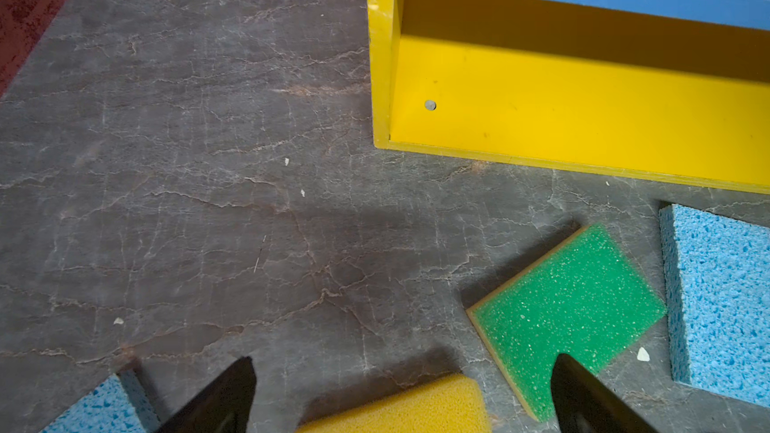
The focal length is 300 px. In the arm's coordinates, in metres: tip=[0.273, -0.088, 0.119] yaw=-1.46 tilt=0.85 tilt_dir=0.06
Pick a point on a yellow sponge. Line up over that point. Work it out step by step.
Yellow sponge: pixel (391, 426)
Spot straight below the gripper: (389, 352)
Gap right in the image ≈ 0.000 m
Gap up in the image ≈ -0.033 m
Image right, in the arm's axes = (cos(yaw), sin(yaw)) = (cos(-1.46), sin(-1.46)) = (0.111, -0.994)
Image up, in the arm's axes = (-sin(yaw), cos(yaw)) = (0.994, 0.111)
Move = gap right × image right + gap up × image up = 0.000 × (0.111, -0.994) + (-0.033) × (0.994, 0.111) = (-0.033, -0.004) m
New position = tip + move = (0.273, -0.088) + (-0.033, -0.004) = (0.240, -0.092) m
Distance to move = √((-0.033)² + (-0.004)²) = 0.033 m
Already lined up (within 0.02 m)? 0.033 ≥ 0.02, so no
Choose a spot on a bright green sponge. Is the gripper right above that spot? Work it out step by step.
Bright green sponge: pixel (567, 306)
Spot straight below the gripper: (389, 352)
Gap right in the image ≈ 0.116 m
Gap up in the image ≈ 0.025 m
Image right, in the arm's axes = (cos(yaw), sin(yaw)) = (cos(-1.46), sin(-1.46)) = (0.111, -0.994)
Image up, in the arm's axes = (-sin(yaw), cos(yaw)) = (0.994, 0.111)
Move = gap right × image right + gap up × image up = 0.116 × (0.111, -0.994) + 0.025 × (0.994, 0.111) = (0.038, -0.113) m
New position = tip + move = (0.273, -0.088) + (0.038, -0.113) = (0.311, -0.201) m
Distance to move = √(0.038² + (-0.113)²) = 0.119 m
Lined up (within 0.02 m)? 0.119 ≥ 0.02, so no
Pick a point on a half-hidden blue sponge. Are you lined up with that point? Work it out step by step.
Half-hidden blue sponge: pixel (70, 431)
Spot straight below the gripper: (389, 352)
Gap right in the image ≈ -0.172 m
Gap up in the image ≈ -0.034 m
Image right, in the arm's axes = (cos(yaw), sin(yaw)) = (cos(-1.46), sin(-1.46)) = (0.111, -0.994)
Image up, in the arm's axes = (-sin(yaw), cos(yaw)) = (0.994, 0.111)
Move = gap right × image right + gap up × image up = -0.172 × (0.111, -0.994) + (-0.034) × (0.994, 0.111) = (-0.053, 0.167) m
New position = tip + move = (0.273, -0.088) + (-0.053, 0.167) = (0.220, 0.079) m
Distance to move = √((-0.053)² + 0.167²) = 0.175 m
Lined up (within 0.02 m)? 0.175 ≥ 0.02, so no
